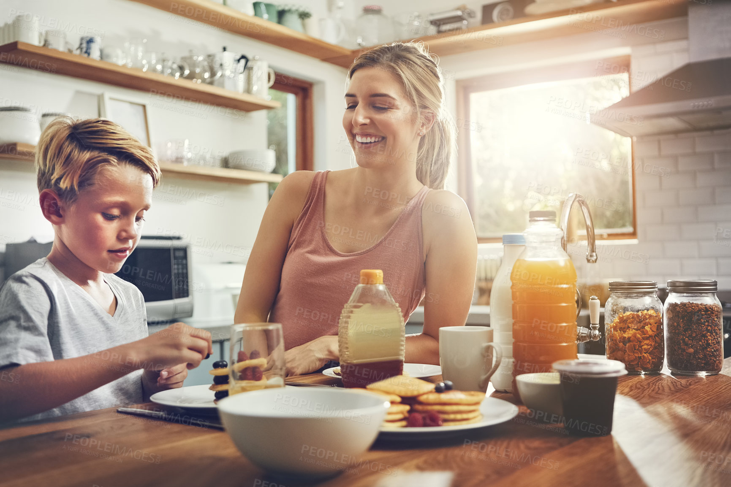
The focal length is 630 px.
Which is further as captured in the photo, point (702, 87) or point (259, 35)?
point (259, 35)

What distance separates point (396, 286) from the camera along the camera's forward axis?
1.54 metres

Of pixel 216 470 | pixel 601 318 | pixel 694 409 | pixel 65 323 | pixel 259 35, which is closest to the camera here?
pixel 216 470

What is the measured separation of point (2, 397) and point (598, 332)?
3.09ft

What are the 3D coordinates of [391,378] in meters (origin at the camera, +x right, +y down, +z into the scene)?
(0.03, 0.17, 0.81)

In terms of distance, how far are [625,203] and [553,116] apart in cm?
70

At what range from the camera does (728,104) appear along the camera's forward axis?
290 centimetres

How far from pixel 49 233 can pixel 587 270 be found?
255 centimetres

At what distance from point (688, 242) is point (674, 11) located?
1244 mm

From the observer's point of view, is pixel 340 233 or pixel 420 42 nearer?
pixel 340 233

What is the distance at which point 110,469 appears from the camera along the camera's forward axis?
616 millimetres

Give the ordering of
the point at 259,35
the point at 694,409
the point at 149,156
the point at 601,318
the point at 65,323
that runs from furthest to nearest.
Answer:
1. the point at 259,35
2. the point at 601,318
3. the point at 149,156
4. the point at 65,323
5. the point at 694,409

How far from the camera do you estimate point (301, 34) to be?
12.1 ft

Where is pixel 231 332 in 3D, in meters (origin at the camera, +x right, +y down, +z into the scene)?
(-0.16, 0.11, 0.75)

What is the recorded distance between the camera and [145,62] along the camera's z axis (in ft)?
9.80

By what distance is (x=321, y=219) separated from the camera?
5.30 feet

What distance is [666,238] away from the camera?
138 inches

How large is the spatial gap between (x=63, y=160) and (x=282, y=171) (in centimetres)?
282

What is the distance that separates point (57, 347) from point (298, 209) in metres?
0.70

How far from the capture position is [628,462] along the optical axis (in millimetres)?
638

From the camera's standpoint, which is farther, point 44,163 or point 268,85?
point 268,85

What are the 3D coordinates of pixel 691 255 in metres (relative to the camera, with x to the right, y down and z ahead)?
(1.79, 0.07, 3.44)

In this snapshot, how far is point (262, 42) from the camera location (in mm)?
3752
